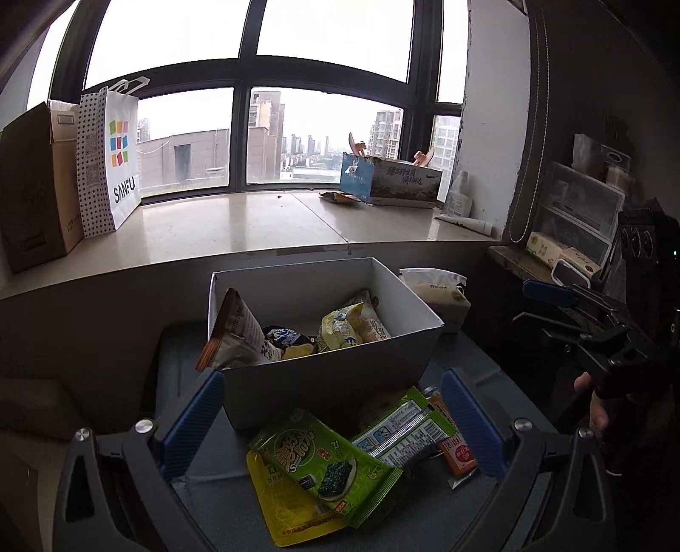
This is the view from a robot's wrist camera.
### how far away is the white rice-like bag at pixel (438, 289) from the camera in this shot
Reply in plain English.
Somewhere near 18.7 in.

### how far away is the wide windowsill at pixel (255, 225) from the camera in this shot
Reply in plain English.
Somewhere near 21.4 in.

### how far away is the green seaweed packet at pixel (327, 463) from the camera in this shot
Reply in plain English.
Somewhere near 8.8 in.

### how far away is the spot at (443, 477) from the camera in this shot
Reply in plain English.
Somewhere near 9.8 in.

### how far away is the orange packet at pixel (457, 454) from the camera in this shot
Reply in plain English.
Somewhere near 10.4 in.

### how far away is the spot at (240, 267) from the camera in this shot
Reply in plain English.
Somewhere near 17.2 in.

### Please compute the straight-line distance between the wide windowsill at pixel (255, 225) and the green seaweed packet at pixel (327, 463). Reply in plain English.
Straight line: 19.1 in.

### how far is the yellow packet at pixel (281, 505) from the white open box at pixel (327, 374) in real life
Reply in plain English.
About 6.4 in, straight-line.

